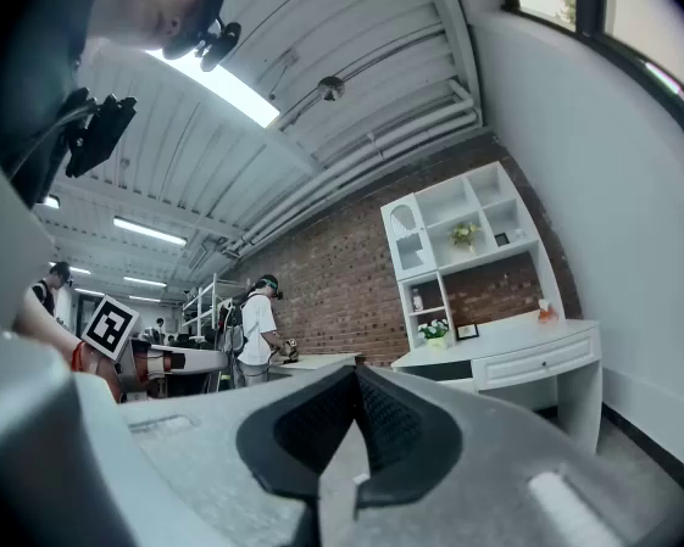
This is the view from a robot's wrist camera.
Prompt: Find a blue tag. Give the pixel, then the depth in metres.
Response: no blue tag visible

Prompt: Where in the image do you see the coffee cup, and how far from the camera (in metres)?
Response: not found

Prompt: Find a brick wall and give the pixel.
Response: (332,278)

